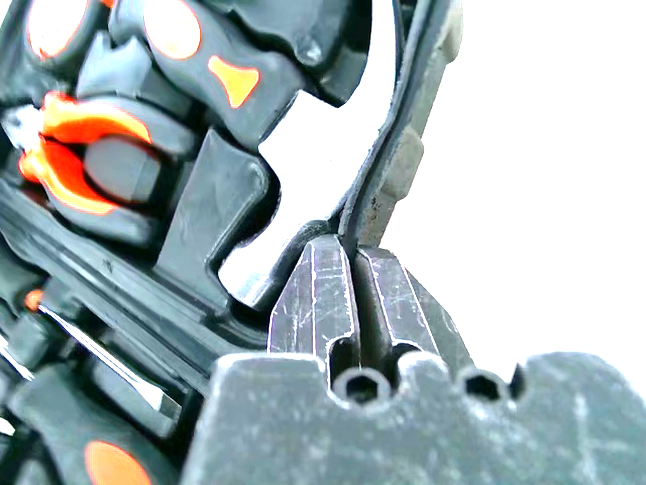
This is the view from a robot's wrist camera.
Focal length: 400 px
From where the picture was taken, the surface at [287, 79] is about 12.3 cm away.
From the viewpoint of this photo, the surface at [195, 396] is 12.7 cm away.
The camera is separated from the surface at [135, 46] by 15.7 cm.
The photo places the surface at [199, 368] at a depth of 12.3 cm.
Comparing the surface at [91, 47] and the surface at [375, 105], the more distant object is the surface at [91, 47].
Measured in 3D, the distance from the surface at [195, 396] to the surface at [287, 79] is 10.4 cm.
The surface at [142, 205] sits 15.3 cm from the camera.
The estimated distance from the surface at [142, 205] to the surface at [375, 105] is 9.9 cm.
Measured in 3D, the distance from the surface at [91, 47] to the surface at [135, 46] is 3.6 cm.
